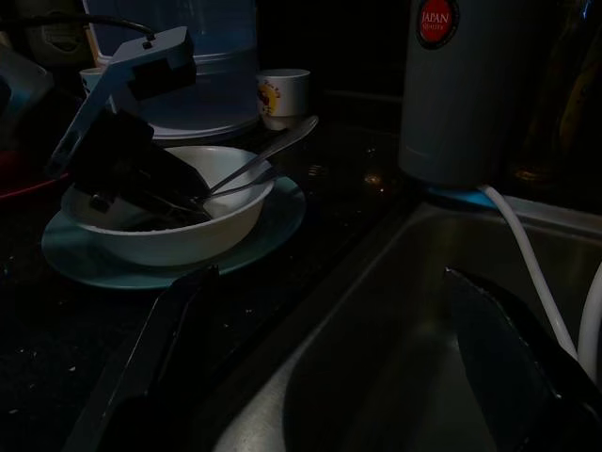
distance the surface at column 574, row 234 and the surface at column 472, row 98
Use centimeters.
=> 17.1
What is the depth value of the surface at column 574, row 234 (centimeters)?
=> 37.4
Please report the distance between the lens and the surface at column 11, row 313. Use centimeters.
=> 24.0
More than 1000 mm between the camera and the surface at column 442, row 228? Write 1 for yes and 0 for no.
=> 0
